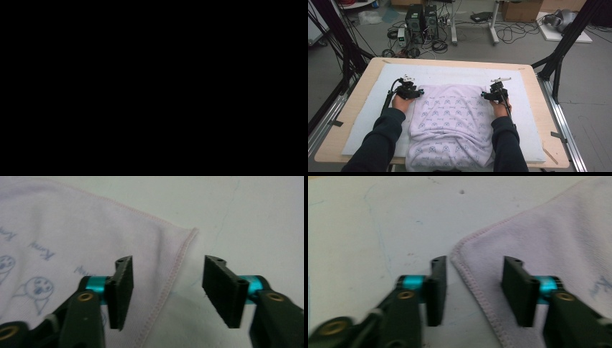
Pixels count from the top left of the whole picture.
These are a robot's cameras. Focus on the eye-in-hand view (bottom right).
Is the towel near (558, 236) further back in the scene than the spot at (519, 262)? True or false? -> true
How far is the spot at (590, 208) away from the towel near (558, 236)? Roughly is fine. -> 56 millimeters
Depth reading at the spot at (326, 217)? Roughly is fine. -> 144 millimeters
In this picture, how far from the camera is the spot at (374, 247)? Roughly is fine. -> 126 millimeters
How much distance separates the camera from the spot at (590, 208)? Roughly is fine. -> 153 millimeters
